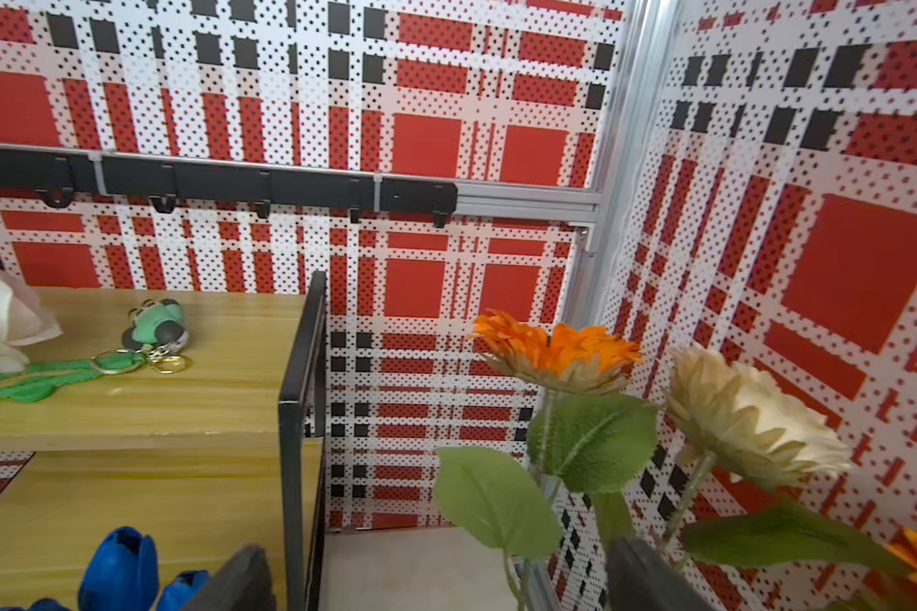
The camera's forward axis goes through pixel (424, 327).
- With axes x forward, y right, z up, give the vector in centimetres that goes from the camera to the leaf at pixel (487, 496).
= (25.0, 2.9, -9.1)
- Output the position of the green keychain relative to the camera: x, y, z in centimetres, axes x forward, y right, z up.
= (33.5, -21.1, -1.1)
